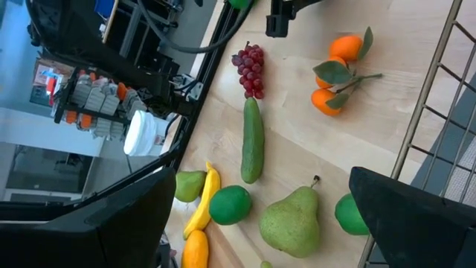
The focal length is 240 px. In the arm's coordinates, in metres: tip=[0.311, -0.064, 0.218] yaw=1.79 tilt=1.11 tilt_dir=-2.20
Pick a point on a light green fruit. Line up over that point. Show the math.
Light green fruit: pixel (288, 219)
Going straight down, the gripper lands at: (432, 205)
Gap right in the picture ≈ -0.134 m
Gap up in the picture ≈ -0.011 m
Picture right, in the arm's axes = (cos(yaw), sin(yaw)) = (cos(1.79), sin(1.79)) = (-0.217, 0.976)
Picture up, in the arm's axes = (-sin(yaw), cos(yaw)) = (-0.976, -0.217)
Move = gap right × picture right + gap up × picture up = -0.134 × (-0.217, 0.976) + (-0.011) × (-0.976, -0.217) = (0.040, -0.128) m
New position = tip + move = (0.311, -0.064) + (0.040, -0.128) = (0.351, -0.192) m
Distance to move = √(0.040² + (-0.128)²) = 0.134 m
Lined up before the move (within 0.02 m)? 0.134 ≥ 0.02, so no
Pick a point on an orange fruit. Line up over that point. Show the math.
Orange fruit: pixel (346, 45)
Going straight down, the gripper lands at: (432, 205)
Gap right in the picture ≈ -0.035 m
Gap up in the picture ≈ 0.203 m
Picture right, in the arm's axes = (cos(yaw), sin(yaw)) = (cos(1.79), sin(1.79)) = (-0.217, 0.976)
Picture up, in the arm's axes = (-sin(yaw), cos(yaw)) = (-0.976, -0.217)
Move = gap right × picture right + gap up × picture up = -0.035 × (-0.217, 0.976) + 0.203 × (-0.976, -0.217) = (-0.191, -0.078) m
New position = tip + move = (0.311, -0.064) + (-0.191, -0.078) = (0.120, -0.142) m
Distance to move = √((-0.191)² + (-0.078)²) = 0.206 m
Lined up before the move (within 0.02 m)? 0.206 ≥ 0.02, so no
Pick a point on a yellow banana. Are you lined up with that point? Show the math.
Yellow banana: pixel (198, 220)
Going straight down, the gripper lands at: (432, 205)
Gap right in the picture ≈ -0.407 m
Gap up in the picture ≈ -0.005 m
Picture right, in the arm's axes = (cos(yaw), sin(yaw)) = (cos(1.79), sin(1.79)) = (-0.217, 0.976)
Picture up, in the arm's axes = (-sin(yaw), cos(yaw)) = (-0.976, -0.217)
Move = gap right × picture right + gap up × picture up = -0.407 × (-0.217, 0.976) + (-0.005) × (-0.976, -0.217) = (0.093, -0.396) m
New position = tip + move = (0.311, -0.064) + (0.093, -0.396) = (0.404, -0.460) m
Distance to move = √(0.093² + (-0.396)²) = 0.407 m
Lined up (within 0.02 m)? 0.407 ≥ 0.02, so no
